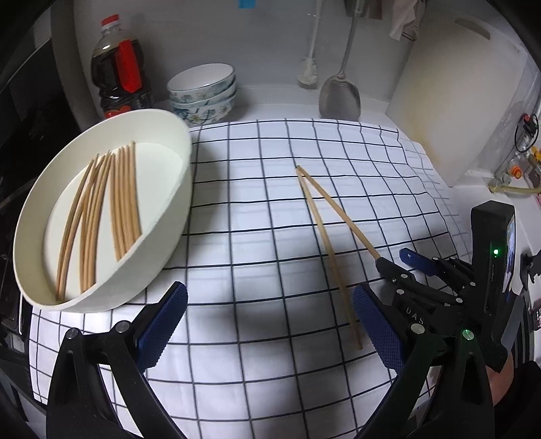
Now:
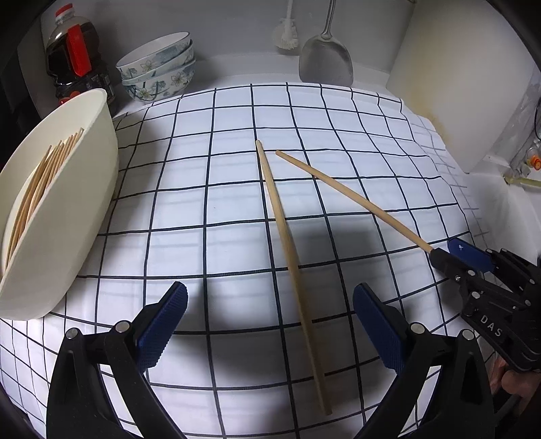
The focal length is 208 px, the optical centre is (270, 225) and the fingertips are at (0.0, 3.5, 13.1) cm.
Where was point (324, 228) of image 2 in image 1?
[348, 230]
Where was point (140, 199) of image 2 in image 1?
[215, 208]
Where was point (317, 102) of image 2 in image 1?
[335, 136]
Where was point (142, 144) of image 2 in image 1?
[202, 163]
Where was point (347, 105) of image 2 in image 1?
[357, 138]
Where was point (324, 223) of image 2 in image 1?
[348, 227]
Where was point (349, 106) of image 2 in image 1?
[359, 139]
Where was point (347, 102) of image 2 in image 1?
[357, 135]
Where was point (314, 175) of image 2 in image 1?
[338, 195]
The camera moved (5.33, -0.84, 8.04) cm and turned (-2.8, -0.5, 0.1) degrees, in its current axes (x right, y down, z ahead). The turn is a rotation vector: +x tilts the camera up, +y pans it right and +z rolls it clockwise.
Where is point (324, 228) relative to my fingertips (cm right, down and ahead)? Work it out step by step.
In image 1: (348, 230)
Lens distortion: too large to triangulate
Depth ≈ 15.8 cm
Right of the camera = (x - centre x) × depth / focal length = (324 - 270) × 15.8 / 208 = 4.1 cm
Down from the camera = (y - centre y) × depth / focal length = (228 - 225) × 15.8 / 208 = 0.2 cm
From the fingertips = (right, down, depth) - fingertips = (4.1, 0.2, 15.8) - (0.0, 3.5, 13.1) = (4.1, -3.3, 2.7) cm
Between the fingers? no
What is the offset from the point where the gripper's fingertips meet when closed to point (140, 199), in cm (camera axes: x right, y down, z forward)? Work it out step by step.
In image 1: (215, 208)
Lens distortion: too large to triangulate
Depth ≈ 16.0 cm
Right of the camera ≈ -11.7 cm
Down from the camera ≈ -2.4 cm
From the fingertips = (right, down, depth) - fingertips = (-11.7, -2.4, 16.0) - (0.0, 3.5, 13.1) = (-11.7, -5.9, 2.9) cm
Between the fingers? no
